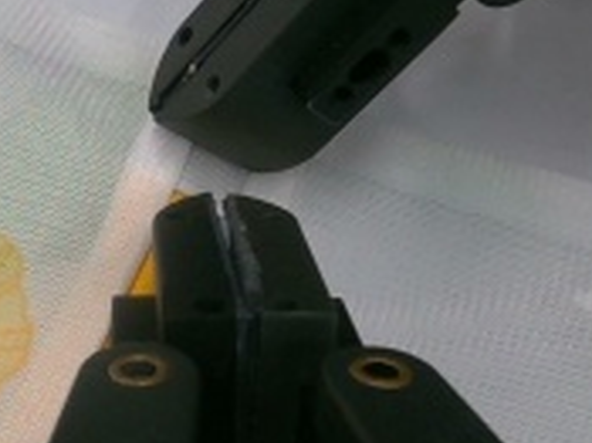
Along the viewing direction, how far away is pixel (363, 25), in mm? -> 104 mm
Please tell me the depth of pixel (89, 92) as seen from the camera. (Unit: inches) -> 4.9 in
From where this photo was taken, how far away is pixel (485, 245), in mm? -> 128 mm
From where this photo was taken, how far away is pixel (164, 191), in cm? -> 12.0 cm
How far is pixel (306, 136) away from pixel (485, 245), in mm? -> 36 mm
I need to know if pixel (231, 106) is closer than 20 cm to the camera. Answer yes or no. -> yes
